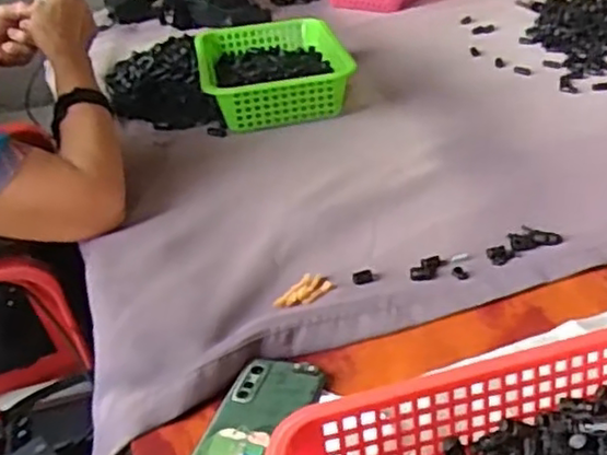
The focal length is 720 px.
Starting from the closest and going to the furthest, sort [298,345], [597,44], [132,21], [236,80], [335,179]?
[298,345], [335,179], [236,80], [597,44], [132,21]

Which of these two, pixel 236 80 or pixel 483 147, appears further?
pixel 236 80

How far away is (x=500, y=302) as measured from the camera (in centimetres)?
66.6

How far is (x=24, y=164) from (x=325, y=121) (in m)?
0.40

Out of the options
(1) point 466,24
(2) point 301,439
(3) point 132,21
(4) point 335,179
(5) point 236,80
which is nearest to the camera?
(2) point 301,439

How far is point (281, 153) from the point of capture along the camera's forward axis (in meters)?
0.93

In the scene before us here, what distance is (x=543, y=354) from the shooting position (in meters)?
0.49

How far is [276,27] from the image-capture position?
120.8 centimetres

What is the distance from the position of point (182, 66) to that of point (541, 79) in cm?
55.9

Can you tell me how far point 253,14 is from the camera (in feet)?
4.60

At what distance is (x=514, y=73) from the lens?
3.621ft

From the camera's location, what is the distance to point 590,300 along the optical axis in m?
0.65

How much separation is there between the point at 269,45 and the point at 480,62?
1.145 ft

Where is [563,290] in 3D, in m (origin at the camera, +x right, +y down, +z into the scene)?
(0.248, 0.060, 0.667)

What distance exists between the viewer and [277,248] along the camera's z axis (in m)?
0.76

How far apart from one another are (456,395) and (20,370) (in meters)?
0.65

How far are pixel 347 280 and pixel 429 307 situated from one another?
94mm

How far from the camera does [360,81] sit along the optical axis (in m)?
1.15

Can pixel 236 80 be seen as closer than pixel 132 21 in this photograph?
Yes

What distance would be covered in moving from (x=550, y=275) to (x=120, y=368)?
40.5 cm

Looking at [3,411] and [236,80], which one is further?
[236,80]

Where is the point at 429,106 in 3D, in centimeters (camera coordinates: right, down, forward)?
(18.1, -17.4, 102.2)

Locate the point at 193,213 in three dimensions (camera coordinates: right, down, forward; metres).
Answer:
(-0.124, -0.016, 0.832)
